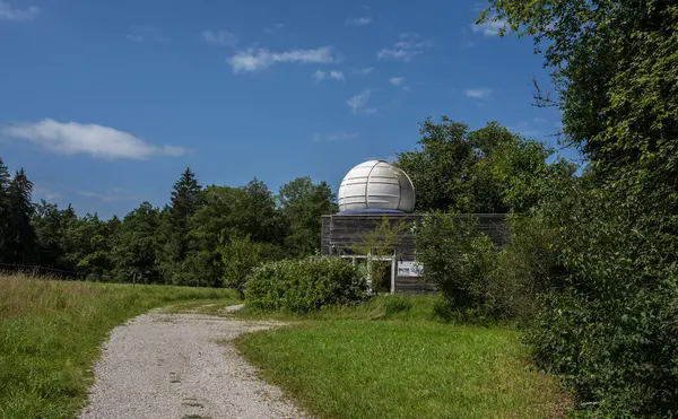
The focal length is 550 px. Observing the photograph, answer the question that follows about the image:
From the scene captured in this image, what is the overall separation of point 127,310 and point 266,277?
5.25 metres

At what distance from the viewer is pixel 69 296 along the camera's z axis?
1597 cm

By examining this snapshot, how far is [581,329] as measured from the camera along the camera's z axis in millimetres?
6156

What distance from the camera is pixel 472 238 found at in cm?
1706

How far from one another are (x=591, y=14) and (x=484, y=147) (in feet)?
99.1

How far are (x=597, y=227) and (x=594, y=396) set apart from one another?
2057 millimetres

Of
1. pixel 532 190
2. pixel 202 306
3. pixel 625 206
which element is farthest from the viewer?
pixel 202 306

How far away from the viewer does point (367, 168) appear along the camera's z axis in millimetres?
30938

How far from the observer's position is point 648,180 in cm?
683

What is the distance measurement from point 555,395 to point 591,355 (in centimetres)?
213

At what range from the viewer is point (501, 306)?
1576 centimetres

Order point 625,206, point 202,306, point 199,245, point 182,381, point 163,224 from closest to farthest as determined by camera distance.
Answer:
point 625,206
point 182,381
point 202,306
point 199,245
point 163,224

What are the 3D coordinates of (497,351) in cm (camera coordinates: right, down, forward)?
(307, 275, 1068)

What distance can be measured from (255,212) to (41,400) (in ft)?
156

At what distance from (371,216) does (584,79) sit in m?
16.1

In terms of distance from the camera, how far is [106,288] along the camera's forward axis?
2267 cm

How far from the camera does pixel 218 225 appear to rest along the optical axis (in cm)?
5166

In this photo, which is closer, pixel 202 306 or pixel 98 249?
pixel 202 306

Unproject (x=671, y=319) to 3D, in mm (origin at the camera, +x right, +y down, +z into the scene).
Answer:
(3221, 1061, 5344)

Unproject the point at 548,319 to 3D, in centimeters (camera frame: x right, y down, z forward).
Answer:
(306, 160, 805)

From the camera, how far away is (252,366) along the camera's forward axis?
33.1ft

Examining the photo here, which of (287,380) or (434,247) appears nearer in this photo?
(287,380)
